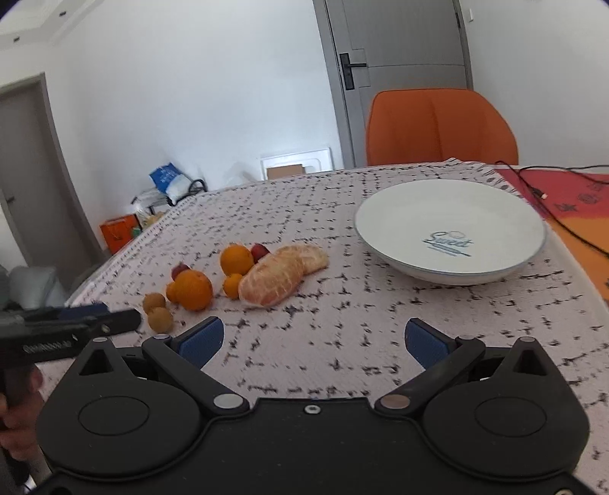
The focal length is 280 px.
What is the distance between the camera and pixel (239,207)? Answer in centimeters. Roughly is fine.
50cm
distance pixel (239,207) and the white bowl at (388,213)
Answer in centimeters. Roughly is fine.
28cm
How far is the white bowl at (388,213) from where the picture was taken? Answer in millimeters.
325mm
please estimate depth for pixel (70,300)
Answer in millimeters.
327mm
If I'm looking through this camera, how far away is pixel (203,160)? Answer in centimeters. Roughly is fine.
187cm
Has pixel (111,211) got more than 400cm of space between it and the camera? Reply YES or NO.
NO
